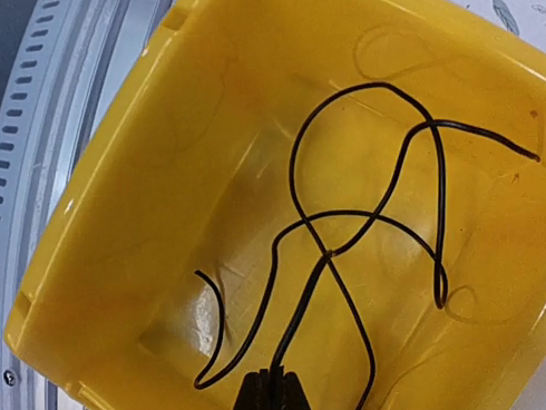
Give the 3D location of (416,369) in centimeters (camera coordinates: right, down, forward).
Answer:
(5.1, 5.9, 12.1)

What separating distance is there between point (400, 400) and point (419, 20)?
0.390 ft

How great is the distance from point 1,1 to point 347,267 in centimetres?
31.4

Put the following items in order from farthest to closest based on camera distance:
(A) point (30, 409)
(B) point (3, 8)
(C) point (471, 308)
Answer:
(B) point (3, 8) → (A) point (30, 409) → (C) point (471, 308)

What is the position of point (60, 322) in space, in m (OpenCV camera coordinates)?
(-0.064, 0.036, 0.098)

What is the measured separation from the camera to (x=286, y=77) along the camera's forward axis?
0.149 m

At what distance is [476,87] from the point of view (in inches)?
3.47

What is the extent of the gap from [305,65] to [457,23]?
0.069 metres

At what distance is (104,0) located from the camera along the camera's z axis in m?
0.190

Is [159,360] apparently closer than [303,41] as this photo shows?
No

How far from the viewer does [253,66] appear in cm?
12.3

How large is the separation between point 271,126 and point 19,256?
160mm

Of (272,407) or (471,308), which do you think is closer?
(272,407)

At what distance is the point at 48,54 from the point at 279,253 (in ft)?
0.611

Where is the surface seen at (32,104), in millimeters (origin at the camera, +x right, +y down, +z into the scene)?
(-145, -60, 193)

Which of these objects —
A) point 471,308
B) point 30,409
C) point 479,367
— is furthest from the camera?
point 30,409

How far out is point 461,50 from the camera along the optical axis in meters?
0.078

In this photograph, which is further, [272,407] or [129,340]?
[129,340]

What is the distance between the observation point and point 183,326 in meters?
0.157

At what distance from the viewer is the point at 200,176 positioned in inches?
5.25

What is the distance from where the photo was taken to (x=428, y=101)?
4.39 inches

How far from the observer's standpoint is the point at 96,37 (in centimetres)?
18.7

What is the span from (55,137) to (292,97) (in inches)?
5.24
